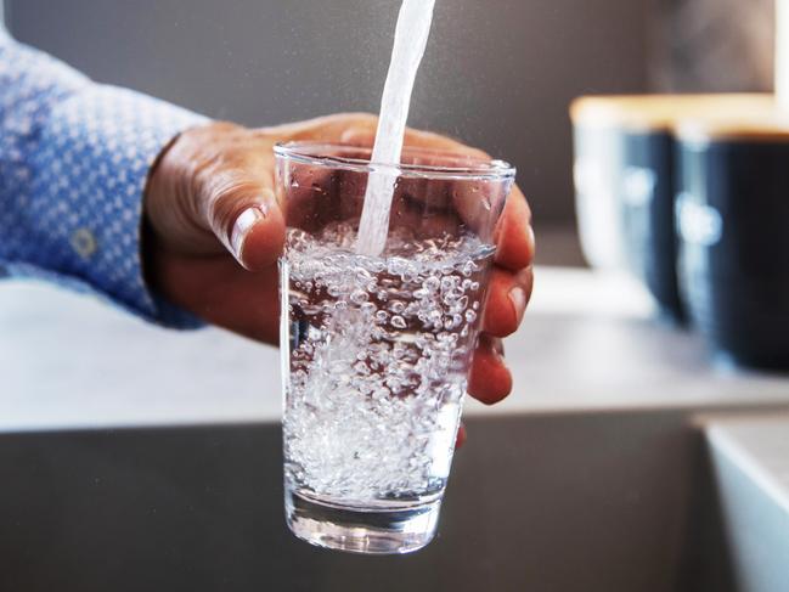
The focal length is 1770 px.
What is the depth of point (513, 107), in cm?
66.9
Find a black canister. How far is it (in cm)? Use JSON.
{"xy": [640, 180], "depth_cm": 125.0}
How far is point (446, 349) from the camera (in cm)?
57.7
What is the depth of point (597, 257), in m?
1.289
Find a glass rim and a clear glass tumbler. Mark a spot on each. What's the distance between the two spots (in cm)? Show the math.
Glass rim: at (395, 169), depth ≈ 56.1 cm
Clear glass tumbler: at (377, 337), depth ≈ 56.9 cm
Offset across the image ≈ 5.4 cm
Depth offset = 56.9 − 56.1 = 0.8 cm
Total distance = √(offset across the image² + depth offset²) = √(5.4² + 0.8²) = 5.5 cm
